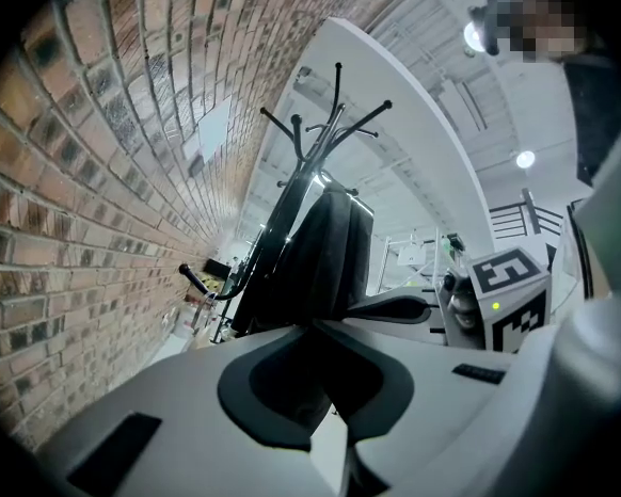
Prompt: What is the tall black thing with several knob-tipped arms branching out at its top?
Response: A coat rack

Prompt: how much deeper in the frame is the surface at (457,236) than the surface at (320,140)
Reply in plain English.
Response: Around 114.6 centimetres, I think.

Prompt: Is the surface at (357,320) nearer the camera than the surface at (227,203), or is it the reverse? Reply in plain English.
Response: It's the surface at (357,320).

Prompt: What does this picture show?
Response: A wide-angle view from a gripper with dark fingertips, looking toward a black coat rack with something dark hanging on it, beside a brick wall in a bright indoor space.

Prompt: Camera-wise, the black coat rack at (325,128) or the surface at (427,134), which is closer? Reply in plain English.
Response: the black coat rack at (325,128)

